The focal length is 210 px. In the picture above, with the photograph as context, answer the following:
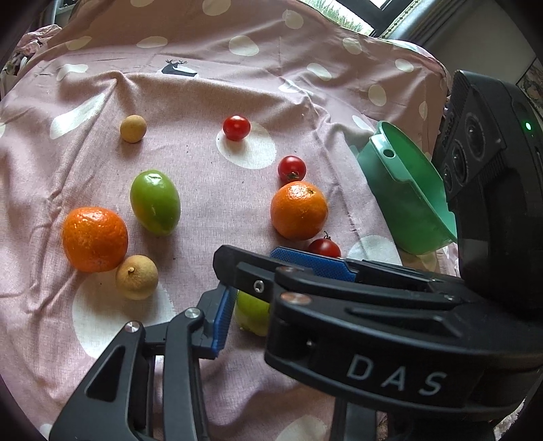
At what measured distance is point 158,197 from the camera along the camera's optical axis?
11.0 centimetres

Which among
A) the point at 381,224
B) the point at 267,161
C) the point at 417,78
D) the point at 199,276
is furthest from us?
the point at 417,78

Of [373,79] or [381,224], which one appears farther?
[373,79]

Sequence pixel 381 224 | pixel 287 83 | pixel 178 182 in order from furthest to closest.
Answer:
pixel 287 83, pixel 381 224, pixel 178 182

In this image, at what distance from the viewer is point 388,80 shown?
452 mm

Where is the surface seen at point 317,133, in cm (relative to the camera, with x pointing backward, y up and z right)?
(-23.6, 10.9, 5.6)

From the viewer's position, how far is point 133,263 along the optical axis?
0.09 meters

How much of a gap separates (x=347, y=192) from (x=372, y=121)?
15.40 inches

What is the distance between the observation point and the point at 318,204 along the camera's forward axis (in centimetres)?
15.0

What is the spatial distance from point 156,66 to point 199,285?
1.073 ft

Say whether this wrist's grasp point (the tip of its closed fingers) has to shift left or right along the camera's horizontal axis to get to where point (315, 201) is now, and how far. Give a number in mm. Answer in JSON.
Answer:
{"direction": "right", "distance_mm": 32}

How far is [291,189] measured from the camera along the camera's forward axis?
15.3cm

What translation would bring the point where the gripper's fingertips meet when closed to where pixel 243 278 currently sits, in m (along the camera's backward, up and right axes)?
(0.047, 0.011, -0.012)

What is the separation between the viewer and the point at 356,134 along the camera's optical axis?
0.30 m

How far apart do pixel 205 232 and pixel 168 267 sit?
0.124 ft

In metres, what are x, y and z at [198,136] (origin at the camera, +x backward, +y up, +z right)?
(-0.188, 0.087, -0.075)

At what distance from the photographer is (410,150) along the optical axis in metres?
0.29

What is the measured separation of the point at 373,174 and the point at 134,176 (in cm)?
23.2

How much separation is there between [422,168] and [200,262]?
38.4 cm

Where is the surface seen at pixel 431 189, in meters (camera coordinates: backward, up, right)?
(-0.295, 0.059, 0.290)

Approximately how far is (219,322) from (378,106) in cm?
63.7

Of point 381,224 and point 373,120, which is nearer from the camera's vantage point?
point 381,224

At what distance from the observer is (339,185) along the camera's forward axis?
0.21 metres

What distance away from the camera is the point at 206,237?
144 millimetres

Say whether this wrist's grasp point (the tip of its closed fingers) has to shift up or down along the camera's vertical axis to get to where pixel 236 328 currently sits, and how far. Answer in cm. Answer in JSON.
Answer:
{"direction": "down", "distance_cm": 3.2}

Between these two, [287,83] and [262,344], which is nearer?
[262,344]

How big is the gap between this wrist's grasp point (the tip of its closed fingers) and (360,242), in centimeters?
10.1
